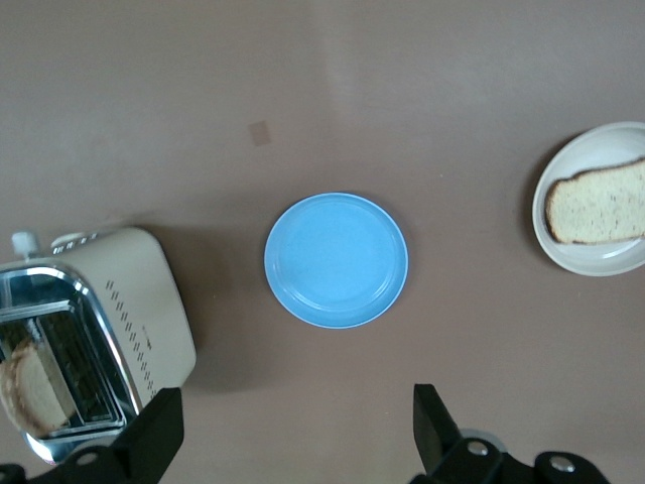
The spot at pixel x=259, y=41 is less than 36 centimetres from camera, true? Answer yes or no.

No

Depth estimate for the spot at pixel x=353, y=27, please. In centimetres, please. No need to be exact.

Around 48 centimetres

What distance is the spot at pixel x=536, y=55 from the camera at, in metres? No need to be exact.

Around 0.48 metres

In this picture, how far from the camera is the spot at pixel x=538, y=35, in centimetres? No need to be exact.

Around 47 centimetres

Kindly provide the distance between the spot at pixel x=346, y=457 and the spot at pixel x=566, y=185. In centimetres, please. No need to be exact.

Around 55 centimetres

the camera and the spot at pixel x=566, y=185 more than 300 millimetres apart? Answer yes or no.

Yes

